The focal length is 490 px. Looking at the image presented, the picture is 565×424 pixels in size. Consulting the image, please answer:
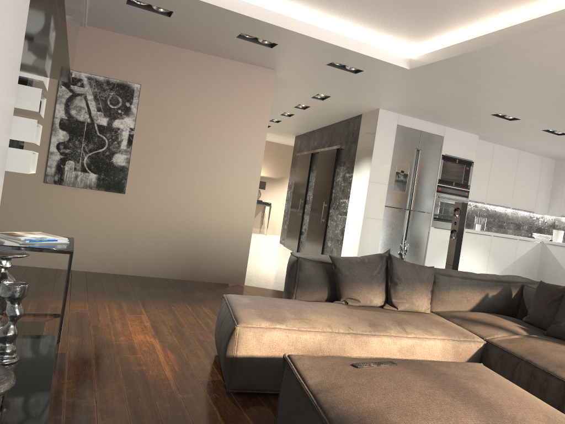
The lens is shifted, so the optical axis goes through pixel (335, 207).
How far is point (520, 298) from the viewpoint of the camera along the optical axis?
155 inches

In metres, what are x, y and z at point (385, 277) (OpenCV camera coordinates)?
(0.35, 0.49, 3.40)

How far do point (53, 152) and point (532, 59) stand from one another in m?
4.59

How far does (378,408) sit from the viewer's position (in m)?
1.64

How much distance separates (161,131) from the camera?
5.23 m

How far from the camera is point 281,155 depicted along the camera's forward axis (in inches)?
522

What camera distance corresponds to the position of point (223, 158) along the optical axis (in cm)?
545

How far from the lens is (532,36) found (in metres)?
3.54

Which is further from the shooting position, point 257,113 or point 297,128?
point 297,128

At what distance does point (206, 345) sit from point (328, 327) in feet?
3.44

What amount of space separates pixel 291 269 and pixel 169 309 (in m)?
1.30

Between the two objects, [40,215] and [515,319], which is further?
[40,215]

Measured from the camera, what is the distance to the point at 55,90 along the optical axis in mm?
4886

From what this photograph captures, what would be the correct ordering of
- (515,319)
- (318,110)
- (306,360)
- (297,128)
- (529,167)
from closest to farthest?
(306,360), (515,319), (318,110), (529,167), (297,128)

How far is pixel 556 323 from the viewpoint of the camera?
3.17m

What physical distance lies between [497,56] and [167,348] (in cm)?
338

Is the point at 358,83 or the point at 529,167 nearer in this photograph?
the point at 358,83

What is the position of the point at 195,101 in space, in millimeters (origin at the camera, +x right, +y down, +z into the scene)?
(-1543, -1154, 5322)

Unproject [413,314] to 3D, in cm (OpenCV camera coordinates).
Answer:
(52, 72, 327)

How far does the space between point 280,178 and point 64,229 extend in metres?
8.48

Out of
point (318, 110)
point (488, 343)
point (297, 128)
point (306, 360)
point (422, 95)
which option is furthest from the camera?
point (297, 128)

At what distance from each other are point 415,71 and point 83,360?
3756 millimetres

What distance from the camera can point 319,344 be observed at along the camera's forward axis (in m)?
2.65
